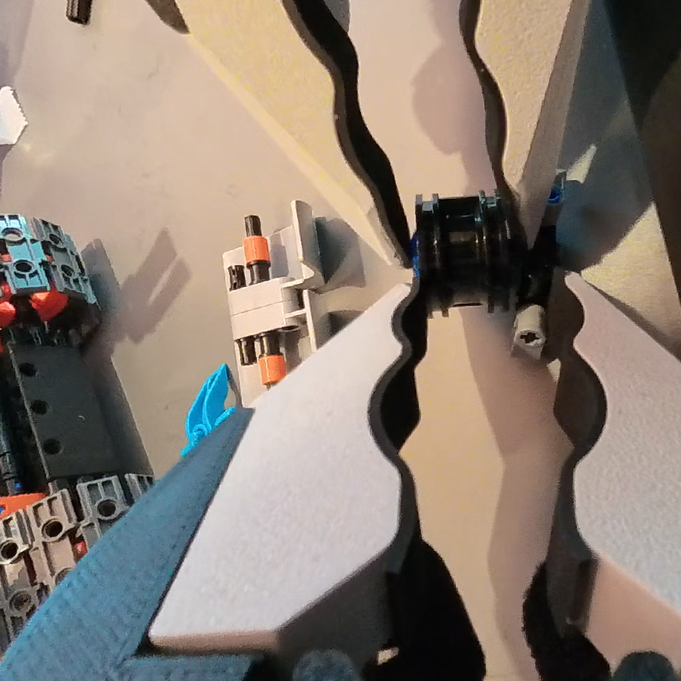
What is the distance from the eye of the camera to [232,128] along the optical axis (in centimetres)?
23.9

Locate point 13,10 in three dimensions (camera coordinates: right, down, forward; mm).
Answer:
(-154, -166, 358)

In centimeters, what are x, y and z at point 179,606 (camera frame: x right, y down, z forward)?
(-1.6, 2.9, 7.1)

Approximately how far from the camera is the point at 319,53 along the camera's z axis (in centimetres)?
11.0

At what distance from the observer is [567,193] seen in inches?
5.78

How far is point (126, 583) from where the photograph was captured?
0.247 feet

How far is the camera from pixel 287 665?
2.60 inches

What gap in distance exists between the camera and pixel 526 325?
5.40 inches

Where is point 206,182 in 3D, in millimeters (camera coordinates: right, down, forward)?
(-44, -59, 247)

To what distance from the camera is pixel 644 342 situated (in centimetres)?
9.7

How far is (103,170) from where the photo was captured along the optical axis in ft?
0.962

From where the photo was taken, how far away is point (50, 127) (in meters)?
0.325
